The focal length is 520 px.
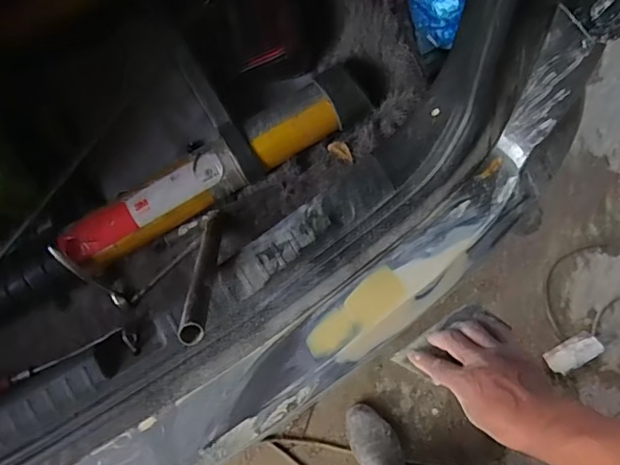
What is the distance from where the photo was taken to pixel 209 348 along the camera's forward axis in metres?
0.62

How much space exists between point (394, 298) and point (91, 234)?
425mm

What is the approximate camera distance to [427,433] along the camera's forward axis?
123.8cm

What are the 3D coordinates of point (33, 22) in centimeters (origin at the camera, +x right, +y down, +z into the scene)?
(-42.1, -32.1, 79.6)

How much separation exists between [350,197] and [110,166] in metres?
0.39

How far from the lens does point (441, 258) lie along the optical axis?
68.0 cm

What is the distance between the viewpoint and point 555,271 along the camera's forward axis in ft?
4.29

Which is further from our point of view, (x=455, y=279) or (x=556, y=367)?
(x=556, y=367)

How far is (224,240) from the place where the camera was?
74.5 cm

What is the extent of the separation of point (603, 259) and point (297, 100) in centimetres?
96.8

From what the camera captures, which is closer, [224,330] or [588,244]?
[224,330]

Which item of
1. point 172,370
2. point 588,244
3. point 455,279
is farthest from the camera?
point 588,244

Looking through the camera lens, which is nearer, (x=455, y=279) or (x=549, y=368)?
(x=455, y=279)

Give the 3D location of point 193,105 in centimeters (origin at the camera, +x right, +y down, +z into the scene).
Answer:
(-18.6, -20.2, 83.1)

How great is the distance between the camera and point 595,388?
1245 mm

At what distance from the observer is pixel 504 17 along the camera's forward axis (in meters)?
0.50

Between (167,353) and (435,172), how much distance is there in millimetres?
396

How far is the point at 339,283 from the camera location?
66.5 centimetres

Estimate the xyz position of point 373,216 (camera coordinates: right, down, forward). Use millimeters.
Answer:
(80, -21, 656)

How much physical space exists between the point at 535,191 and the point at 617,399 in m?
0.81

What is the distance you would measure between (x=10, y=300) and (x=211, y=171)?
13.27 inches

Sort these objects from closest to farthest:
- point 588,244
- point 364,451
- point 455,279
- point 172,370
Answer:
point 172,370 < point 455,279 < point 364,451 < point 588,244

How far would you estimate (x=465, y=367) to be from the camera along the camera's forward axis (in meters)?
0.57
